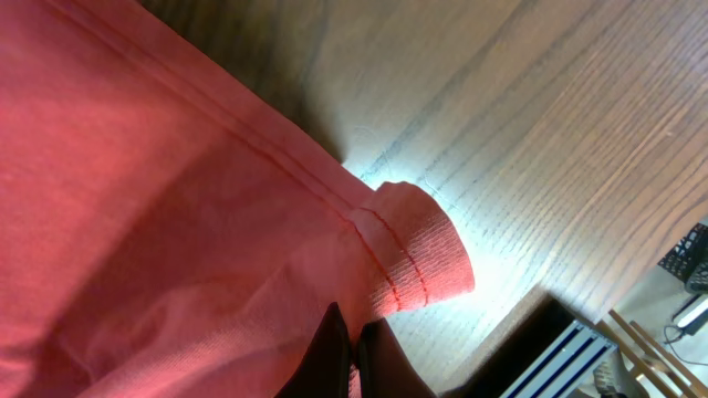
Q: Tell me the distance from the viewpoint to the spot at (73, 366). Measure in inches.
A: 7.0 in
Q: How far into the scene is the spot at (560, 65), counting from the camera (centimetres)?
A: 17.6 cm
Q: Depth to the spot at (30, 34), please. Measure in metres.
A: 0.123 m
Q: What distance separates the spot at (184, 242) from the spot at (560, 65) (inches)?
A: 7.9 in
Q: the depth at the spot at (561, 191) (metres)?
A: 0.209 m
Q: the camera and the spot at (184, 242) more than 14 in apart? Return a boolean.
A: false
